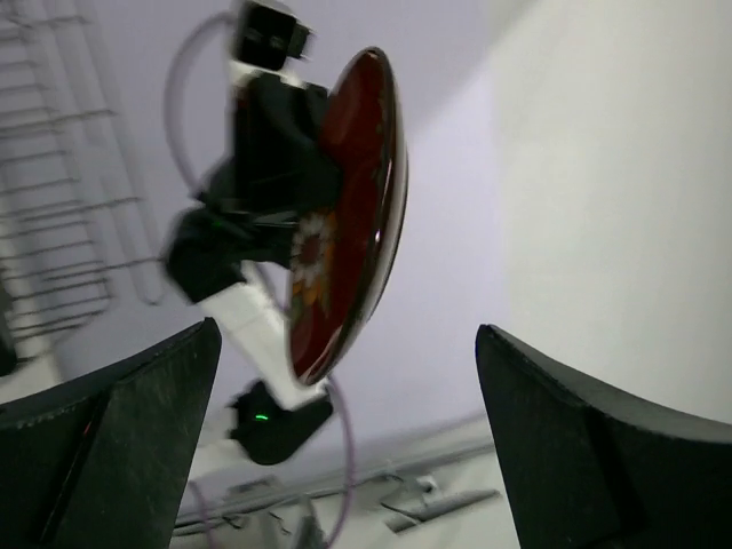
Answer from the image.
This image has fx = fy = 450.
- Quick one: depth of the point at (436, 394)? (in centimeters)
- 98.4 centimeters.
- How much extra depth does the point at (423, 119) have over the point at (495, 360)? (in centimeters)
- 72.1 centimeters.
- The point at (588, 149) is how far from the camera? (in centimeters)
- 94.2 centimeters.
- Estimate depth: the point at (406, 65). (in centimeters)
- 81.7 centimeters.
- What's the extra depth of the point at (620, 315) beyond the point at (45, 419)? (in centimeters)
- 98.7 centimeters.
